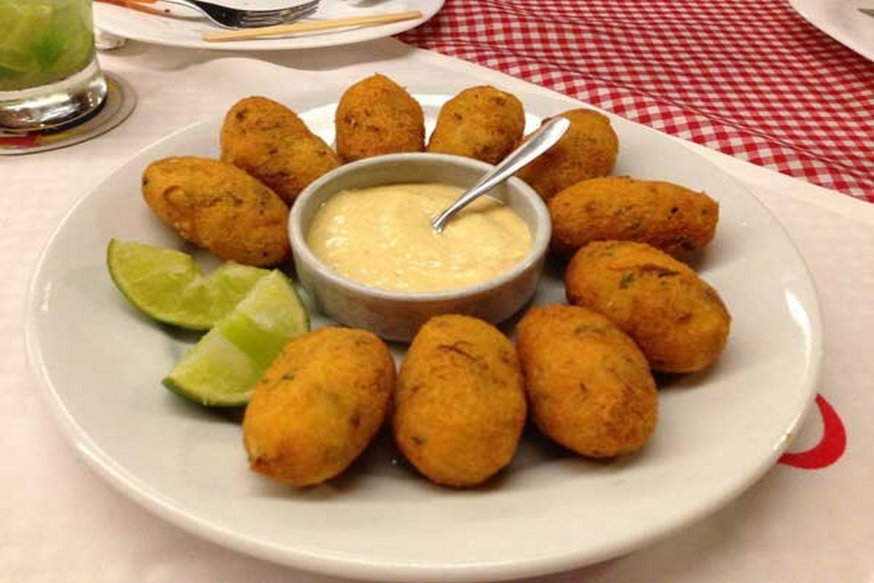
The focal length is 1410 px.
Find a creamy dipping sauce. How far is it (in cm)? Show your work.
Position in the image: (411, 241)
Endpoints: (309, 232), (530, 243)
Size in pixels = √((530 − 309)² + (243 − 232)²) = 221 px
Physical size ≈ 8.1 cm
Distance = focal length × physical size / size in pixels = 1410 × 8.1 / 221 = 51.7 cm
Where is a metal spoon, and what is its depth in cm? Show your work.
Position in the image: (506, 167)
Endpoints: (432, 226), (567, 121)
Size in pixels = √((567 − 432)² + (226 − 121)²) = 171 px
Physical size ≈ 6.4 cm
Distance = focal length × physical size / size in pixels = 1410 × 6.4 / 171 = 52.8 cm
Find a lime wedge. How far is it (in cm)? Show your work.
Position in the image: (176, 284)
Endpoints: (106, 263), (241, 298)
Size in pixels = √((241 − 106)² + (298 − 263)²) = 139 px
Physical size ≈ 4.8 cm
Distance = focal length × physical size / size in pixels = 1410 × 4.8 / 139 = 48.7 cm
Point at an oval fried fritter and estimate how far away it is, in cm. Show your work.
Position in the image: (459, 400)
Endpoints: (457, 486), (460, 316)
Size in pixels = √((460 − 457)² + (486 − 316)²) = 170 px
Physical size ≈ 5.0 cm
Distance = focal length × physical size / size in pixels = 1410 × 5.0 / 170 = 41.5 cm
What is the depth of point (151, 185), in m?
0.509
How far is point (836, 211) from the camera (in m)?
0.581
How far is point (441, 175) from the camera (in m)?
0.542
